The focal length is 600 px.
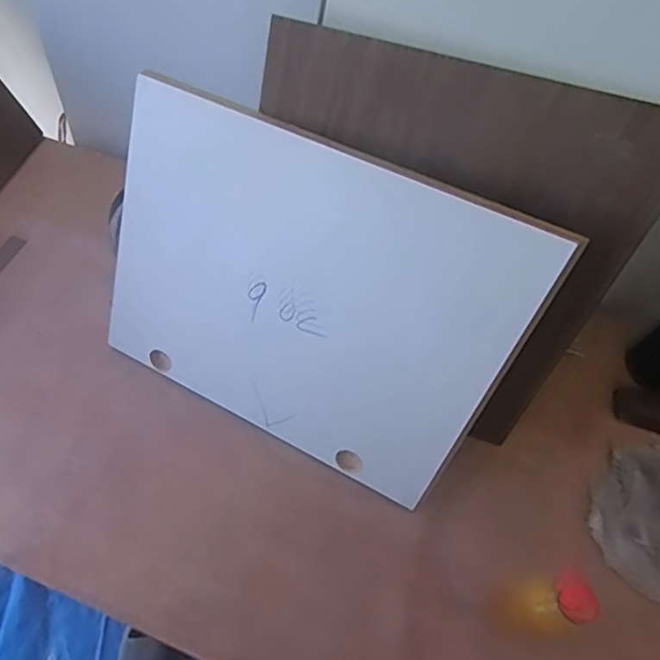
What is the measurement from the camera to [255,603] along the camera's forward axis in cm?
72.0

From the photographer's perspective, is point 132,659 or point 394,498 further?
point 132,659

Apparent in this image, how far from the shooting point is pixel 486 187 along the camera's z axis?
1.972ft

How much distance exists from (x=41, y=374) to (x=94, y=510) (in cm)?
20.3

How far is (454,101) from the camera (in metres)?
0.539

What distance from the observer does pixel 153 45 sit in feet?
3.418

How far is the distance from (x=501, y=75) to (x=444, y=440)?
15.87 inches

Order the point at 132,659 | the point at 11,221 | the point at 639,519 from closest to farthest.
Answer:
the point at 639,519
the point at 11,221
the point at 132,659

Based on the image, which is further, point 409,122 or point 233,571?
point 233,571

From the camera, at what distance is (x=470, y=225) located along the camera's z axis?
714 mm

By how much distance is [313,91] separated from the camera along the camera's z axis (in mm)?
564

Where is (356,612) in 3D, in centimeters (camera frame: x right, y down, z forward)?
(2.5, 31.4, 72.9)

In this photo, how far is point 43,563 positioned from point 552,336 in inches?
24.82

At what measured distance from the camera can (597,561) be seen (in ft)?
2.573

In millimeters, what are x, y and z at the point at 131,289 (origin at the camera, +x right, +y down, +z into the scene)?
(-265, -55, 768)

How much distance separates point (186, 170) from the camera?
0.687 metres

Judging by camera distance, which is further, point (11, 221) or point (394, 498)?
point (11, 221)

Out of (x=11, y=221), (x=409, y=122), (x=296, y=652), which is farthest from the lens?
(x=11, y=221)

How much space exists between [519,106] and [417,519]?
1.628 feet

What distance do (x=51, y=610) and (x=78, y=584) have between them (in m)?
0.635

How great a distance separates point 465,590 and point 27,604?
3.087ft

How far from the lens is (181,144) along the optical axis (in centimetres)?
66.9

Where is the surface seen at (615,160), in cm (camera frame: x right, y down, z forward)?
(24.6, -15.1, 55.0)
